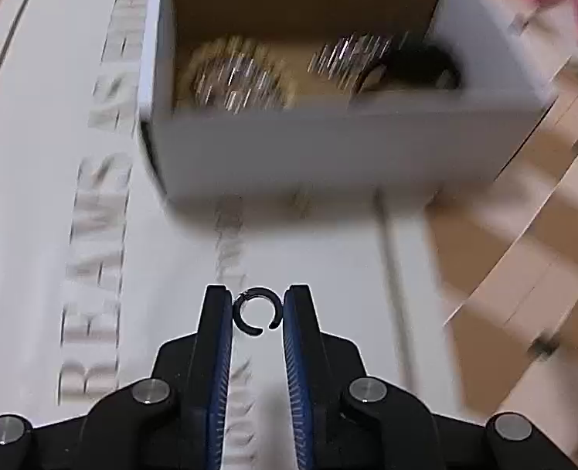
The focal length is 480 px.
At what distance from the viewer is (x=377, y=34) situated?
0.286m

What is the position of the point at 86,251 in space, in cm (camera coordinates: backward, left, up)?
(-21.0, 9.5, -1.0)

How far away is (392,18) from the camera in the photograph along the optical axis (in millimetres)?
275

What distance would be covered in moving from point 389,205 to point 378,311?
0.188ft

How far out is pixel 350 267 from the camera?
0.222 metres

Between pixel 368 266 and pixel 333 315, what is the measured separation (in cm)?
3.0

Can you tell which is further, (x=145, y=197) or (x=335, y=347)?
(x=145, y=197)

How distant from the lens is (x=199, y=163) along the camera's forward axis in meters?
0.195

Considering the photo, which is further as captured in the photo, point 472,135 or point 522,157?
point 522,157

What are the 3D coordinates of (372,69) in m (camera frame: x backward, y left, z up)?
(-0.259, -0.049, 0.094)

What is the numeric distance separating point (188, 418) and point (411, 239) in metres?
0.179

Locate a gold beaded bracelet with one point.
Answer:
(236,83)

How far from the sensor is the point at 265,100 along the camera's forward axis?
10.12 inches

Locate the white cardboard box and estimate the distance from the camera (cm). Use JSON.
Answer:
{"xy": [328, 168], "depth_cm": 21.5}

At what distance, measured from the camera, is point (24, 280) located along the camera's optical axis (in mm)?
199

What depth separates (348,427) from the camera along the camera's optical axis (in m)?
0.075

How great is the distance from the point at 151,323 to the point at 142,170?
0.081 metres

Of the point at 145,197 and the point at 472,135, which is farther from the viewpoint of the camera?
the point at 145,197

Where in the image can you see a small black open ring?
(255, 313)

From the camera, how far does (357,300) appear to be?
8.48 inches
